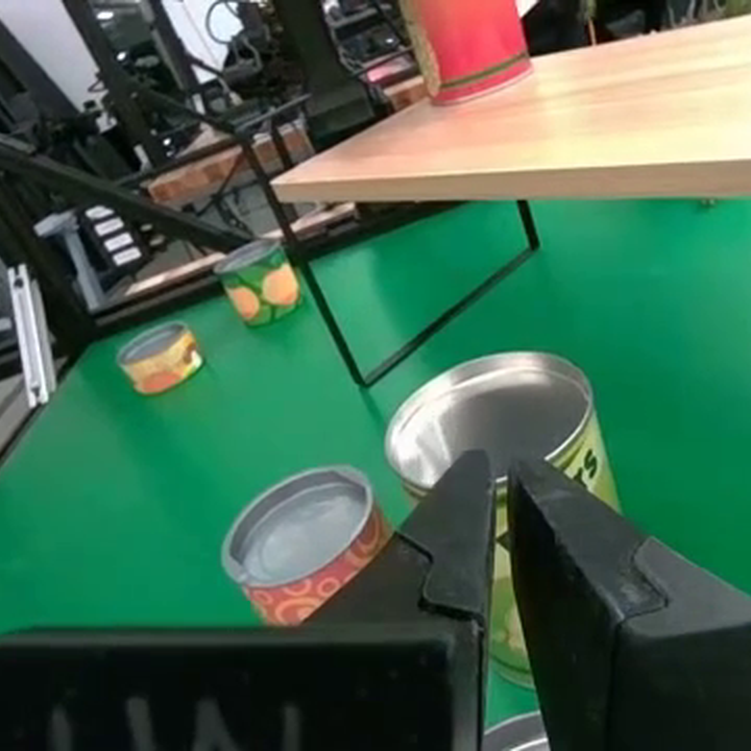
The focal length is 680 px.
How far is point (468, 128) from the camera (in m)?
0.333
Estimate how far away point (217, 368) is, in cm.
57.4
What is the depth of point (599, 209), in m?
0.578
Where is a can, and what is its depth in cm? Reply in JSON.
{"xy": [309, 533], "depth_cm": 26.8}
